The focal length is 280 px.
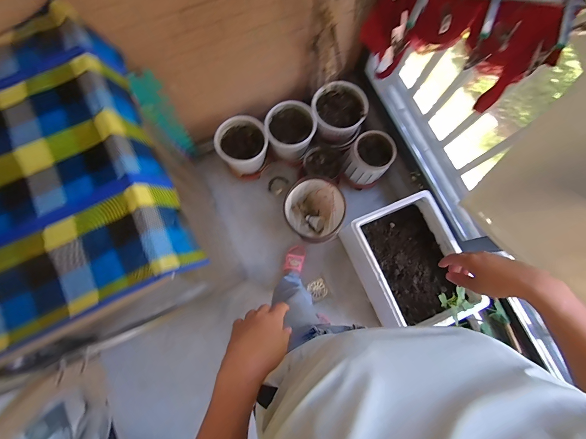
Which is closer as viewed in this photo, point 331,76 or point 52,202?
point 52,202

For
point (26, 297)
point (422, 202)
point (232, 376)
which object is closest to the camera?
point (232, 376)

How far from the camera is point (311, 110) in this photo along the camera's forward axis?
3.957 ft

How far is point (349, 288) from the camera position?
1324 mm

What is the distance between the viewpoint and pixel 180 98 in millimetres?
1078

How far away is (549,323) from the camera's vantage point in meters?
0.343

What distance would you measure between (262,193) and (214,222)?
255 mm

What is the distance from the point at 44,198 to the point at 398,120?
1247mm

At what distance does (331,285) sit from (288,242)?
0.954 feet

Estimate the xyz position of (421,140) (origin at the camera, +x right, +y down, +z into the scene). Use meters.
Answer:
(0.584, -0.358, 1.264)

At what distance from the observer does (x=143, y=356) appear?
1272 mm

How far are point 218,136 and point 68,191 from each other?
71.1 cm

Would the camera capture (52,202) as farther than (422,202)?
No

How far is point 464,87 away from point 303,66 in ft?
2.067

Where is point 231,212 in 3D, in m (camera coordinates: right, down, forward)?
(-0.288, -0.034, 1.308)

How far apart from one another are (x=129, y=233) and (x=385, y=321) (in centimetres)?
100.7

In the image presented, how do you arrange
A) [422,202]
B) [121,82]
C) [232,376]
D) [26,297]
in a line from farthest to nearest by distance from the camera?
[422,202] > [121,82] > [26,297] > [232,376]

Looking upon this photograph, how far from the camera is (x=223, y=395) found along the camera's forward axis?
306 millimetres

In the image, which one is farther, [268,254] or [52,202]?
[268,254]

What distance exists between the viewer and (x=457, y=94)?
1.060 metres

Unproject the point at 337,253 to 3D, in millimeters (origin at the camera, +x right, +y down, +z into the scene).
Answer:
(211, 159, 1315)

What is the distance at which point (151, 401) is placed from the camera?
1254 millimetres

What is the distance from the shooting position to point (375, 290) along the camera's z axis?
1080 mm
